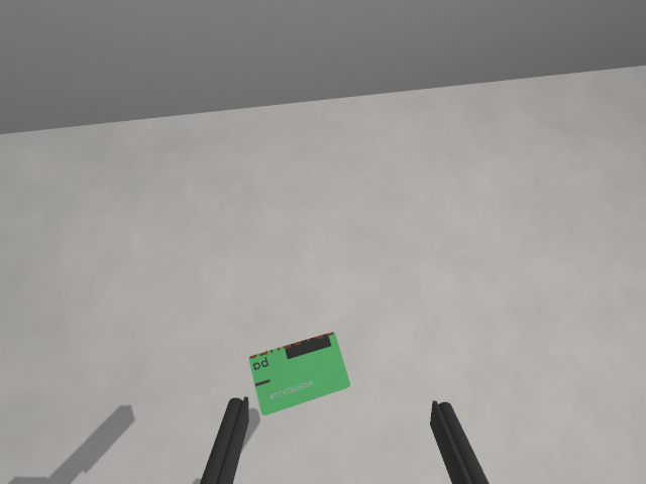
- The card seen at (x=298, y=373) to the point at (x=44, y=377), how far?
- 0.218 meters
- The point at (x=401, y=148) to the point at (x=630, y=321), how far?
- 0.327 meters
- The point at (x=609, y=205) to the point at (x=164, y=348), how far?
- 0.546 meters
- The point at (x=637, y=241) to the point at (x=513, y=446), how far?
- 0.304 meters
- Work out how far the card seen at (x=298, y=373) is from the camera's viewpoint.
- 0.363 meters
- How far off is the point at (x=44, y=377) from whoever took this picture?
- 0.331 meters
- Pick the nearer of the point at (x=630, y=321) and the point at (x=164, y=348).
- the point at (x=164, y=348)
